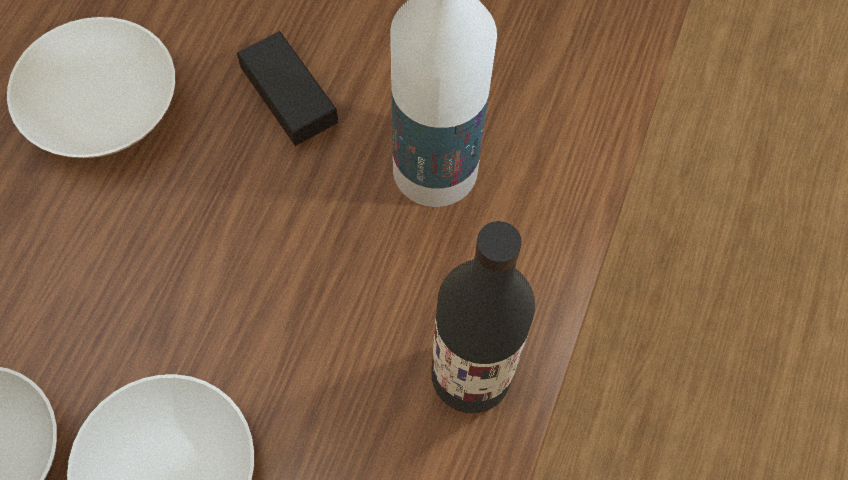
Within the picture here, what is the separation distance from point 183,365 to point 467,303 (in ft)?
1.110

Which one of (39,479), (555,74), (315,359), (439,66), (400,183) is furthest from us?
(555,74)

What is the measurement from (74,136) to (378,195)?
0.323 metres

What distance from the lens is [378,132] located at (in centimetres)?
105.3

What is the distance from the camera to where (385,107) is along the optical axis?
1066 millimetres

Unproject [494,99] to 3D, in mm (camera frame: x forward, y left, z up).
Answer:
(1073, -76, 151)

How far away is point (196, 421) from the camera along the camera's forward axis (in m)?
0.911

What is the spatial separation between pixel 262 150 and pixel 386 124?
0.133m

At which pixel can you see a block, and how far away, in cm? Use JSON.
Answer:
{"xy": [287, 88], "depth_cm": 103.9}

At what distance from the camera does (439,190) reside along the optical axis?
0.985 meters

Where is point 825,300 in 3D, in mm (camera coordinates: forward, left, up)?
(1852, -743, -112)

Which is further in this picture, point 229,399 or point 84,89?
point 84,89

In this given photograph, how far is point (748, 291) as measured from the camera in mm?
1857

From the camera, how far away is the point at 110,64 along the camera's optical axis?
3.523 feet

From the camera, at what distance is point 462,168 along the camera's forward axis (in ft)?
3.146

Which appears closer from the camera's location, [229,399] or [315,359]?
[229,399]

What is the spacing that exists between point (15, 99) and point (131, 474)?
0.405 m

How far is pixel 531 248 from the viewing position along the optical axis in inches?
39.39
